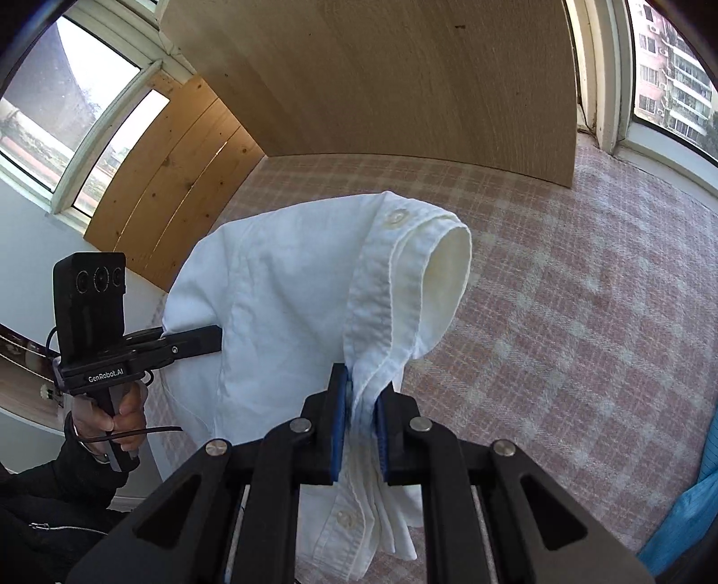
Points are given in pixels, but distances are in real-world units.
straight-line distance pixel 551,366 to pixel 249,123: 24 inches.
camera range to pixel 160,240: 19 inches.
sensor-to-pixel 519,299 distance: 10 inches.
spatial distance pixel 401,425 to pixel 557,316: 9 inches.
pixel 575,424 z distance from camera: 7 inches.
